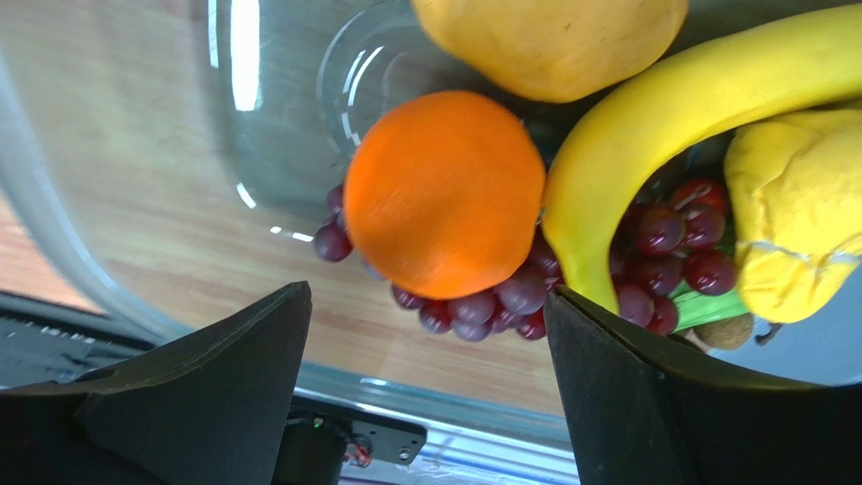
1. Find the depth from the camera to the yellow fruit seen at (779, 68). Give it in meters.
0.150
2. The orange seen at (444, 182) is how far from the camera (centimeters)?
13.8
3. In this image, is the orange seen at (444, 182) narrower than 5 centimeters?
no
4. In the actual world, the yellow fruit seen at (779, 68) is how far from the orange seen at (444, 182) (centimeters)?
12.5
